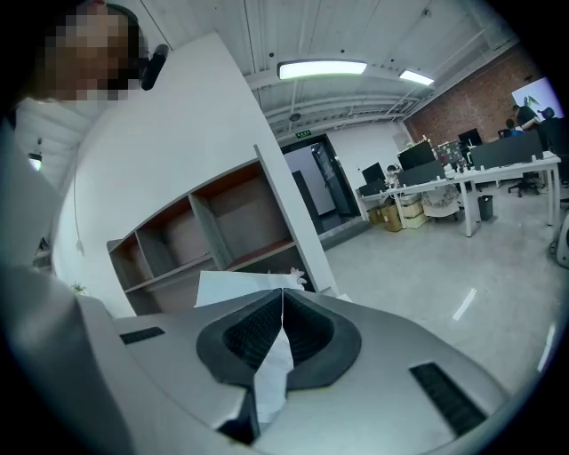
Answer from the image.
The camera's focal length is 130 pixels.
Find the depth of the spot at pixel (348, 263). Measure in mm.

about 1983mm

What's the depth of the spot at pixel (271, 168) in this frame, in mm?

about 512mm

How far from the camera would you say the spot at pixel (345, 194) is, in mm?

about 3369mm

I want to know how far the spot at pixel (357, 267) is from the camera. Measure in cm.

about 176.6cm

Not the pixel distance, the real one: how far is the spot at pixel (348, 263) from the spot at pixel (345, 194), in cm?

about 208.2cm

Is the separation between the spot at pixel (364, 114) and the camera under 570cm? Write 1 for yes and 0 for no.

1

